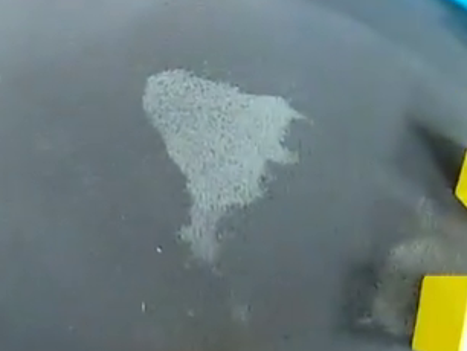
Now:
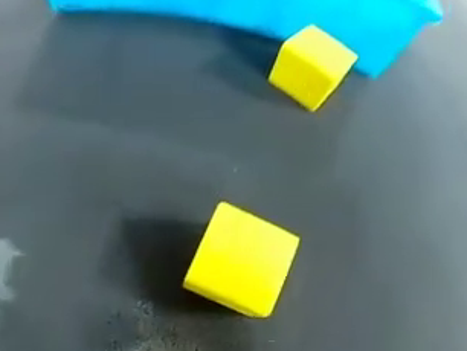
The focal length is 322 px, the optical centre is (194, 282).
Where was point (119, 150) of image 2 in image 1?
[390, 57]
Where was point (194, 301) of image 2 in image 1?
[462, 211]
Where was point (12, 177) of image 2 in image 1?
[280, 42]
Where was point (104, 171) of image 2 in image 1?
[381, 70]
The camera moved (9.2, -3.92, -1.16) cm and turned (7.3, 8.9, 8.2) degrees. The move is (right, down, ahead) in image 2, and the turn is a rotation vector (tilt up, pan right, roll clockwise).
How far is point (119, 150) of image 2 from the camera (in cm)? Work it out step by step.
In image 1: (390, 57)
Lens distortion: too large to triangulate
Depth by eye: about 13.6 cm
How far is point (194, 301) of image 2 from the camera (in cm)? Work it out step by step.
In image 1: (462, 211)
Lens distortion: too large to triangulate
Depth by eye: about 13.1 cm
